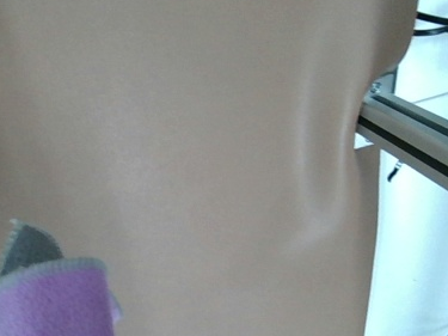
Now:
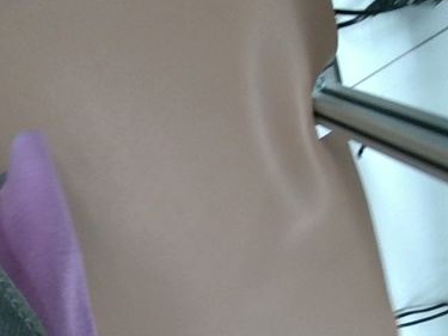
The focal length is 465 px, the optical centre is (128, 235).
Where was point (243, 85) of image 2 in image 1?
[298, 63]
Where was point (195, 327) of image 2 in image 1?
[165, 311]
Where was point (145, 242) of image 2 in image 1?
[143, 202]
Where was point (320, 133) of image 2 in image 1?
[357, 143]
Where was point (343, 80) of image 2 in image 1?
[396, 95]
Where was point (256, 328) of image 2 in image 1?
[225, 331]
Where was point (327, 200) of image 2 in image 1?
[339, 218]
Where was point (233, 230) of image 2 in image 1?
[237, 219]
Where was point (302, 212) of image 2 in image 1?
[311, 222]
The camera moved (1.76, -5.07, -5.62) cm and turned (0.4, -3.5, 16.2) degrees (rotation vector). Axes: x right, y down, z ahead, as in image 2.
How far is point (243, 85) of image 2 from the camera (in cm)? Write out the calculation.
Match in image 1: (298, 63)
Lens distortion: small
Without the rotation = (298, 63) rotated by (-0.4, 3.5, -16.2) degrees = (274, 18)
Shift in y = 18 - 85 = -67 px
Pixels from centre = 18 - 235 = -217 px
Depth = (focal length × move down - pixels from centre × move ahead) / shift = (465 × (-5.07) - (-217) × (-5.62)) / (-67) = (-2357.55 - 1219.54) / (-67) = -3577.09 / (-67) = 53.4 cm
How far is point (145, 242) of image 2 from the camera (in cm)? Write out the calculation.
Match in image 1: (143, 202)
Lens distortion: small
Without the rotation = (143, 202) rotated by (-0.4, 3.5, -16.2) degrees = (162, 198)
Shift in y = 198 - 242 = -44 px
Pixels from centre = 198 - 235 = -37 px
Depth = (focal length × move down - pixels from centre × move ahead) / shift = (465 × (-5.07) - (-37) × (-5.62)) / (-44) = (-2357.55 - 207.94) / (-44) = -2565.49 / (-44) = 58.3 cm
